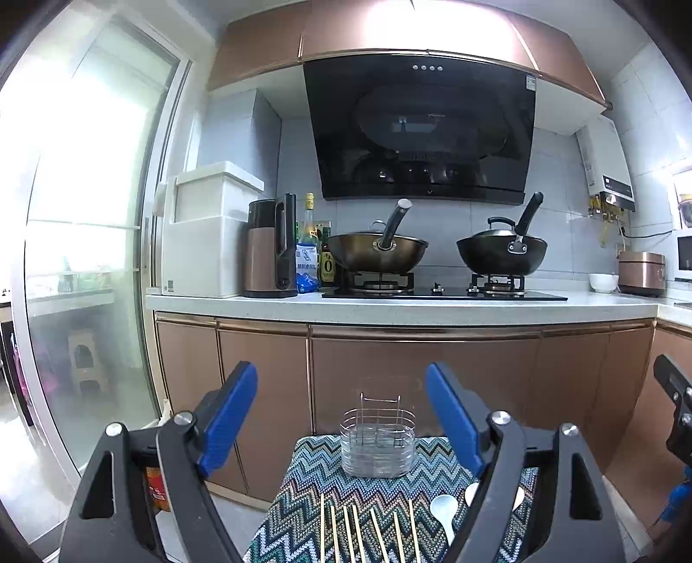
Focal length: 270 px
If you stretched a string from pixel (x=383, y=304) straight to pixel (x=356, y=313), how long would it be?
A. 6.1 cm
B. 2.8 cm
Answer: A.
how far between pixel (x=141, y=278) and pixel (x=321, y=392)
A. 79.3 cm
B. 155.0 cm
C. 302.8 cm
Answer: A.
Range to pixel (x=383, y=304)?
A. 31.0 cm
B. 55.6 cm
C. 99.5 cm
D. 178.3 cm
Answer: B.
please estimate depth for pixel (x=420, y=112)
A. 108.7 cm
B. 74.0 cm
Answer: B.
